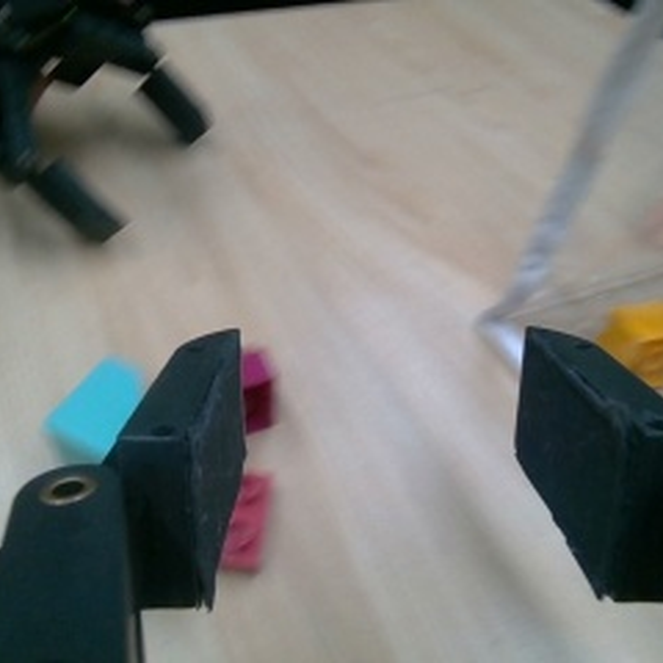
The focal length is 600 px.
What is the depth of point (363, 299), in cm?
27.8
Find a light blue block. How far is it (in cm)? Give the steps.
Pixel: (87, 418)
Endpoints: (62, 449), (140, 371)
Size in the image = √((140 − 62)² + (449 − 371)²) = 110 px
Actual size ≈ 3.4 cm
Distance from the camera = focal length × actual size / size in the image = 600 × 3.4 / 110 = 18.5 cm
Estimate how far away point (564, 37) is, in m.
0.50
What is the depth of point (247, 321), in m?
0.26
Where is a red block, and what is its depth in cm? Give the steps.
Pixel: (250, 515)
Endpoints: (239, 571), (253, 472)
Size in the image = √((253 − 239)² + (571 − 472)²) = 100 px
Actual size ≈ 3.1 cm
Distance from the camera = focal length × actual size / size in the image = 600 × 3.1 / 100 = 18.6 cm
